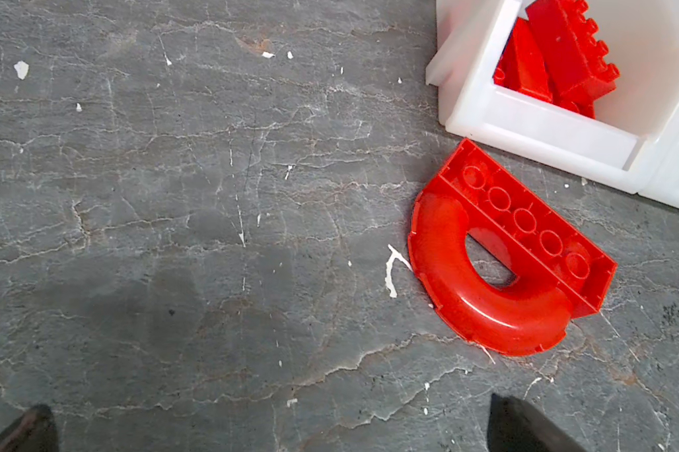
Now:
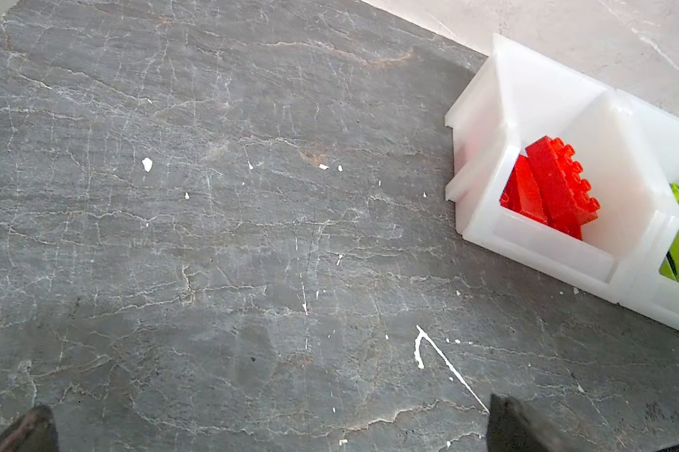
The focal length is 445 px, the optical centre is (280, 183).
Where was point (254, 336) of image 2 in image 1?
[173, 282]
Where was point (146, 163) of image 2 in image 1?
[20, 69]
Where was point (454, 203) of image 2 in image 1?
[436, 88]
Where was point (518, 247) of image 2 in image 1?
[514, 135]
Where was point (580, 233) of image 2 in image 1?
[593, 110]
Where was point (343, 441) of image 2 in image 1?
[291, 401]
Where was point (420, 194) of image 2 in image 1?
[394, 80]
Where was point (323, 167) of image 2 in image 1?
[267, 56]
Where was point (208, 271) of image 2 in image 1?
[109, 204]
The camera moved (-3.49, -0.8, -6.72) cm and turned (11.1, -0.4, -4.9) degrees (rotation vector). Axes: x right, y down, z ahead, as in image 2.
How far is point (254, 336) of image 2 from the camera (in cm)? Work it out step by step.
In image 1: (173, 282)
Lens distortion: small, but non-square pixels can throw off triangulation
Depth: about 24.8 cm
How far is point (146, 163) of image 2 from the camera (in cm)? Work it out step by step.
In image 1: (20, 69)
Lens distortion: small, but non-square pixels can throw off triangulation
Depth: about 29.5 cm
